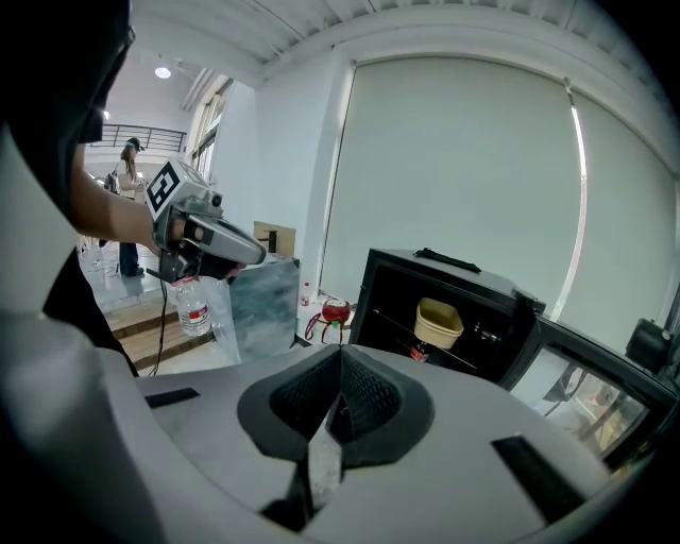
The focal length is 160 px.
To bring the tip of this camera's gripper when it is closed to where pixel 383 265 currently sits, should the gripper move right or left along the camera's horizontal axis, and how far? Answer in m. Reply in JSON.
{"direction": "right", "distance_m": 0.114}

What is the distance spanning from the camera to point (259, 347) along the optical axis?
1.013m

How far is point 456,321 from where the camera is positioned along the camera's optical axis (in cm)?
38.7

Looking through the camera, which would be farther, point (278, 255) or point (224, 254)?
point (278, 255)

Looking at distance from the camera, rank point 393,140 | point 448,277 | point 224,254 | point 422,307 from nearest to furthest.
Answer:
point 224,254, point 448,277, point 422,307, point 393,140

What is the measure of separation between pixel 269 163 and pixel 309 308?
1.323m

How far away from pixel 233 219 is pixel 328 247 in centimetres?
128.4

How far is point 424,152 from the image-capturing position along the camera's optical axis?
0.845 m

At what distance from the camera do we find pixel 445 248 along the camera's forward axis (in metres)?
0.896

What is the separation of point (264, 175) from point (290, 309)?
1209mm

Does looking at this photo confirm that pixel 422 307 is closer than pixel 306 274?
Yes

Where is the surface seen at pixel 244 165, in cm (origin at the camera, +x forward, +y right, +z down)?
(140.8, -104.1, -112.7)

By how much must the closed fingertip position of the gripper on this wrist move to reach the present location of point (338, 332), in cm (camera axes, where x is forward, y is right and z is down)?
(99.3, -1.3, 39.3)

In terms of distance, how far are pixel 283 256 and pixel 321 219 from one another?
0.411 metres

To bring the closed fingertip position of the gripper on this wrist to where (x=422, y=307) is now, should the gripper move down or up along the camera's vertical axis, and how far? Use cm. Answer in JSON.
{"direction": "down", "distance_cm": 6.9}

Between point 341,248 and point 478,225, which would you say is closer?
point 478,225

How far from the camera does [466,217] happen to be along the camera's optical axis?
0.801 m

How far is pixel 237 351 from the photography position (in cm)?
86.7

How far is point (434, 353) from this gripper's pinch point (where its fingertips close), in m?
0.530

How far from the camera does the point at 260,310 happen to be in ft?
3.124

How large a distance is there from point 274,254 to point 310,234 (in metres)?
0.321

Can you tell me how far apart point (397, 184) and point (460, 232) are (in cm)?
50.6

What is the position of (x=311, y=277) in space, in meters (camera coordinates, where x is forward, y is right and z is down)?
(1.304, -0.242, 0.069)

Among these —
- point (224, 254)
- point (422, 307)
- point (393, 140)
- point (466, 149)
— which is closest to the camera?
point (224, 254)

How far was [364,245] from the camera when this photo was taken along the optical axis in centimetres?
115.9

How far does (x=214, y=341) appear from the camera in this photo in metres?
1.156

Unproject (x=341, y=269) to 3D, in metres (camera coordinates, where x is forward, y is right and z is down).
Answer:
(1.287, 0.003, 0.000)
